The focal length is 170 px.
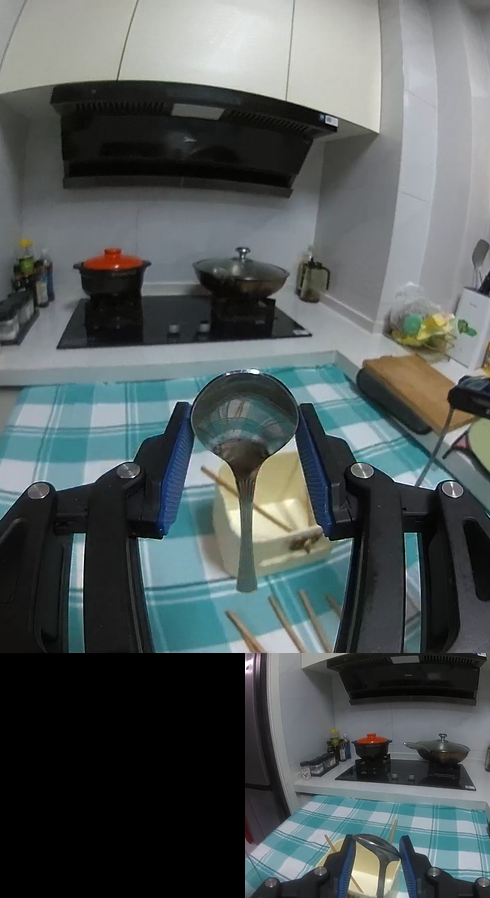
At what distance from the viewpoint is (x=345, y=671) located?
94.1 centimetres

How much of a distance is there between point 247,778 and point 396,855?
1353mm

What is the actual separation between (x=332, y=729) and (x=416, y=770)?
0.762 m

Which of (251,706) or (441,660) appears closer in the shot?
(441,660)

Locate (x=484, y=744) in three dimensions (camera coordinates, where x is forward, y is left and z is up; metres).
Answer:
(0.987, -0.832, 0.249)

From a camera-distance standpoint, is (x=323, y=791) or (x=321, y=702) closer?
(x=323, y=791)

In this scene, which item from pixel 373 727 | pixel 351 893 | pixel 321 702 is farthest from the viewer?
pixel 373 727

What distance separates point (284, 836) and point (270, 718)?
60.7 cm

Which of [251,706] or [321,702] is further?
[321,702]

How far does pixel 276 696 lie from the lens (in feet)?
2.454

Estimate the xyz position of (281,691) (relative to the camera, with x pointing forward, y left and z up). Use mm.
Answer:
(770, 485, 483)

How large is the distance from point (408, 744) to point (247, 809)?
1491mm

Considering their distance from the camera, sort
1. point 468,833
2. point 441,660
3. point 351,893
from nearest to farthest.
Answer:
1. point 351,893
2. point 468,833
3. point 441,660

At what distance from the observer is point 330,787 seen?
2.809ft

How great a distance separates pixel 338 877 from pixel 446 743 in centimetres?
91.3

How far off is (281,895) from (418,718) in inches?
48.26

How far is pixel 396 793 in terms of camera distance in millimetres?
732

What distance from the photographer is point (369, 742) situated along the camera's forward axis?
3.142ft

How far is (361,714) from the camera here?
125.4 centimetres

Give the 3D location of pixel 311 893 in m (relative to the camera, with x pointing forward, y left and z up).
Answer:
(0.058, 0.026, -0.051)

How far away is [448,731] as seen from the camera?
106.8 cm

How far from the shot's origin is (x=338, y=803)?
2.578ft

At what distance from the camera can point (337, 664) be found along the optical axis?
2.677ft
